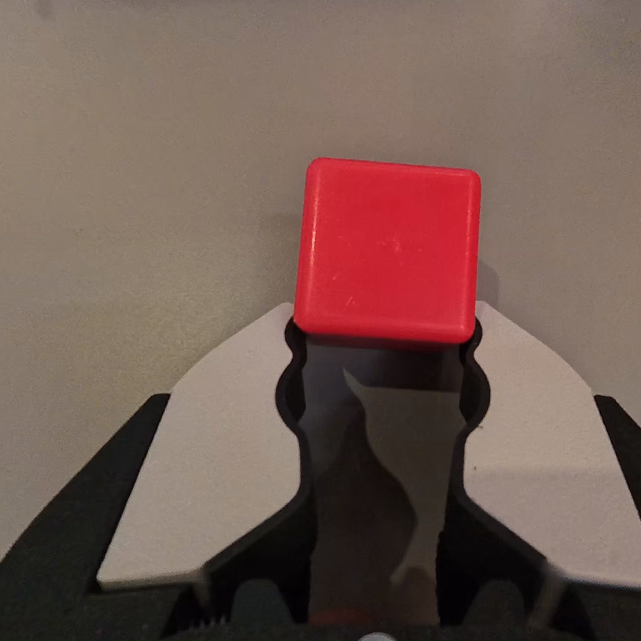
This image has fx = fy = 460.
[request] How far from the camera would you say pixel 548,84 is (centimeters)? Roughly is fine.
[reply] 16 centimeters.
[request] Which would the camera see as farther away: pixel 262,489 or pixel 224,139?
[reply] Pixel 224,139.
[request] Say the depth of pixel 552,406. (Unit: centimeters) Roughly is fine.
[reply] 8 centimeters.
